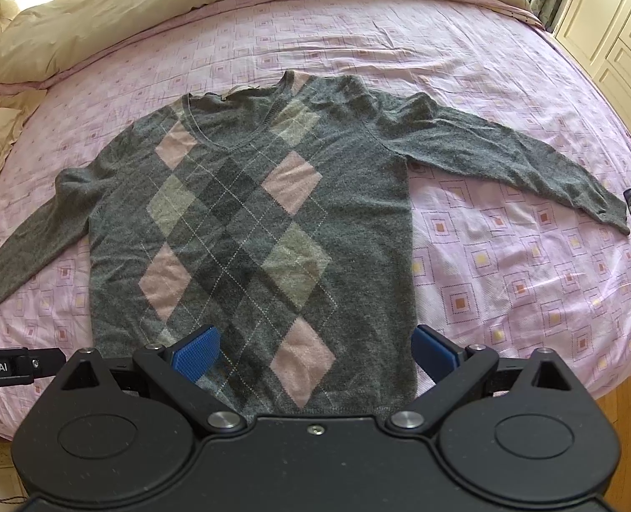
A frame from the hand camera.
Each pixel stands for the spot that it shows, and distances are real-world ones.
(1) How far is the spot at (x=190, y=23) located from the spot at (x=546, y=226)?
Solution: 852 mm
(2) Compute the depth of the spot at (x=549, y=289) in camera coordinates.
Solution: 292 mm
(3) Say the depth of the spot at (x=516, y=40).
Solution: 504 mm
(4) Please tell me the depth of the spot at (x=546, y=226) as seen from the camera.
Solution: 324 mm
